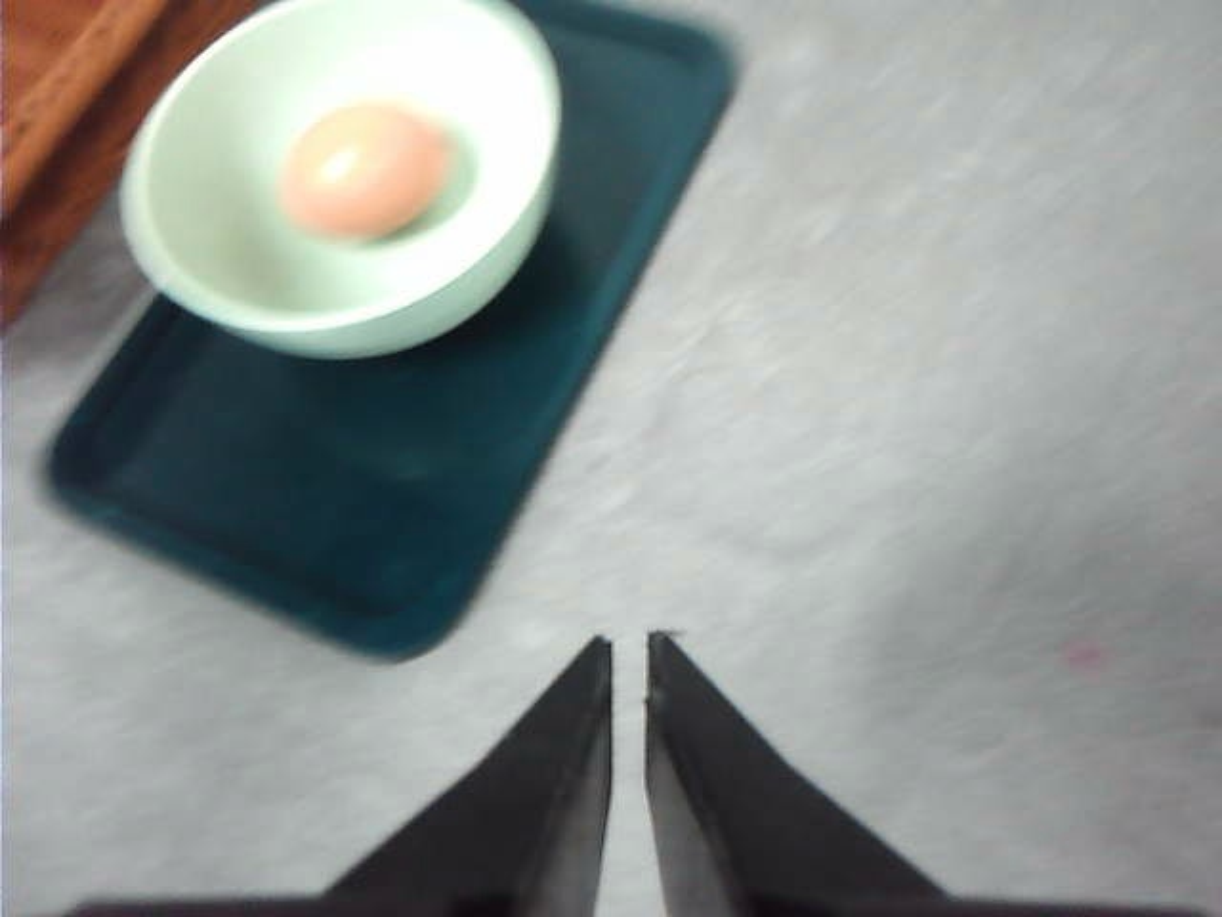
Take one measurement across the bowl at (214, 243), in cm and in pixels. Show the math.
True size ≈ 12.7 cm
Edges: (123, 178), (550, 178)
Apparent size = 550 − 123 = 427 px
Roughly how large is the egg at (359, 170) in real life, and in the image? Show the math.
True size ≈ 5.8 cm
Edges: (281, 170), (445, 170)
Apparent size = 445 − 281 = 164 px
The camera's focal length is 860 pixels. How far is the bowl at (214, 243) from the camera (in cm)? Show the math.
Depth = focal length × true size ÷ apparent size = 860 × 12.7 ÷ 427 = 25.6 cm
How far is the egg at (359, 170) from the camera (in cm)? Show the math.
Depth = focal length × true size ÷ apparent size = 860 × 5.8 ÷ 164 = 30.4 cm
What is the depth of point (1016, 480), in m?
0.28
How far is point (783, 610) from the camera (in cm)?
26.7
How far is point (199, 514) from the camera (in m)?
0.29
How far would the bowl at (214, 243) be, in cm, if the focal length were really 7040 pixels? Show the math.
Depth = focal length × true size ÷ apparent size = 7040 × 12.7 ÷ 427 = 209.4 cm
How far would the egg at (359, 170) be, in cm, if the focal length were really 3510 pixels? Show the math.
Depth = focal length × true size ÷ apparent size = 3510 × 5.8 ÷ 164 = 124.1 cm
